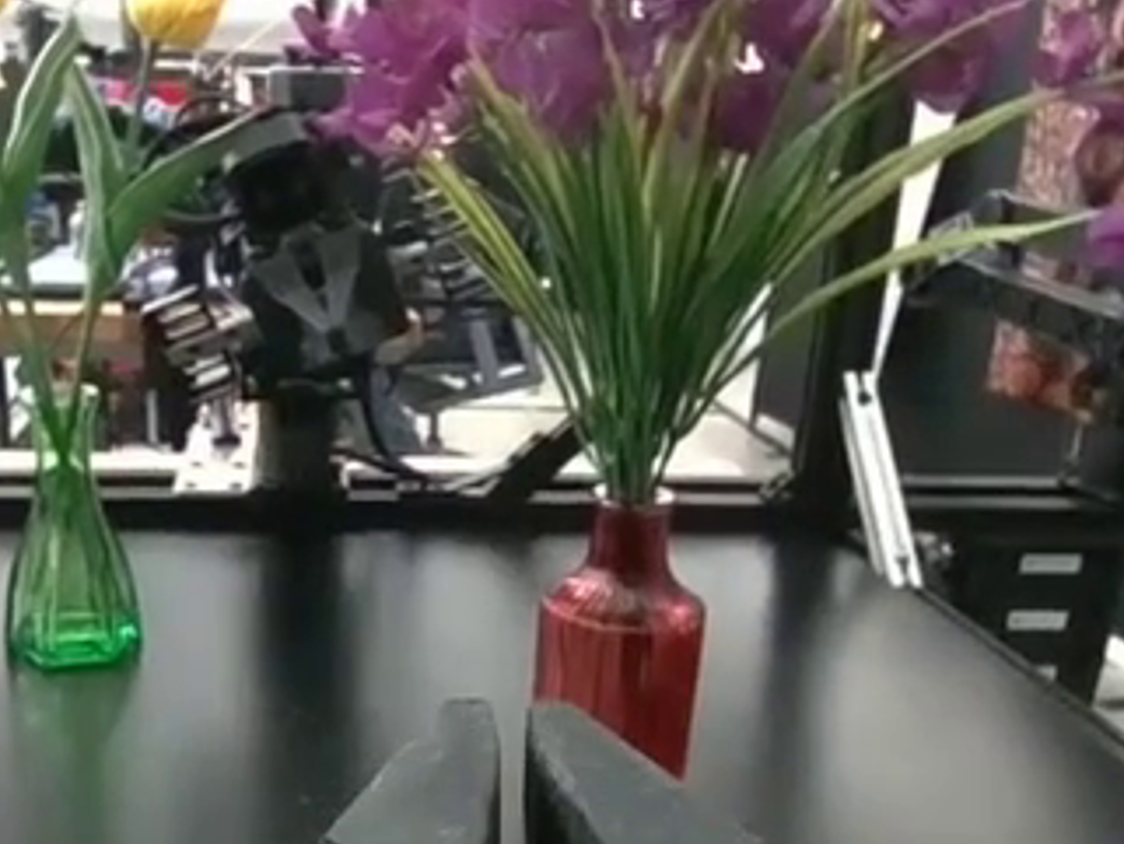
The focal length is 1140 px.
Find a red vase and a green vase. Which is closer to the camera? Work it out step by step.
Red vase: at (625, 618), depth ~ 39.6 cm
Green vase: at (71, 593), depth ~ 55.1 cm
Compare the depths: 39.6 < 55.1
Answer: red vase
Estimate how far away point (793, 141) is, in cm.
33.3
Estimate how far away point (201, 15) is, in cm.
43.4
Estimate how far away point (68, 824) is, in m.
0.420
